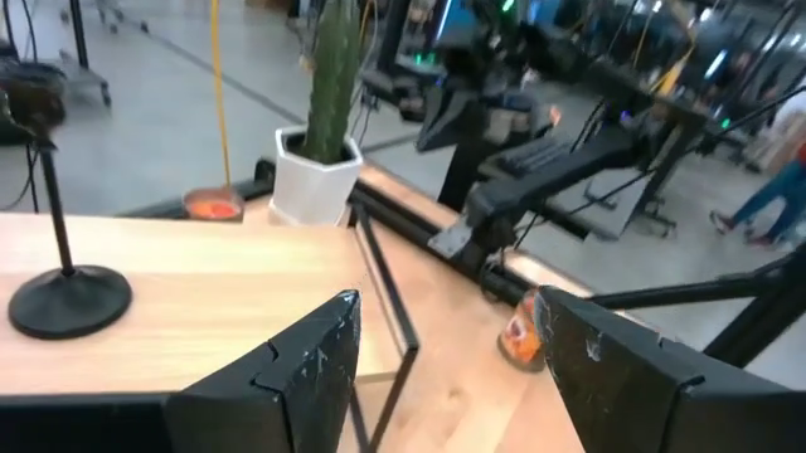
Q1. Which ways, and how much each, should the gripper shift so its fingertips land on the black candle stick holder at (71, 301) (cm)?
A1. 24.8 left, 8.9 down and 15.3 forward

